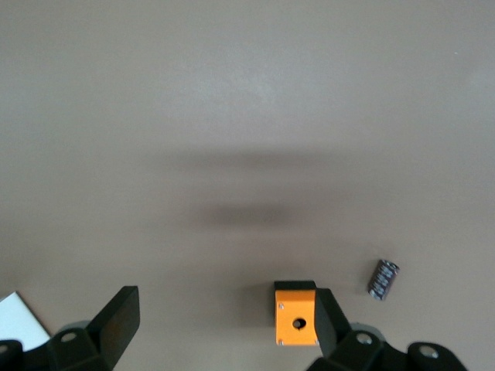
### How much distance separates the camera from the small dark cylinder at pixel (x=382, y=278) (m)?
0.498 m.

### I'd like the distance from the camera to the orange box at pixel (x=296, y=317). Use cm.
46.7 cm.

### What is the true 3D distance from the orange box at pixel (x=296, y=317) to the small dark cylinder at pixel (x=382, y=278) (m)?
0.160 m.

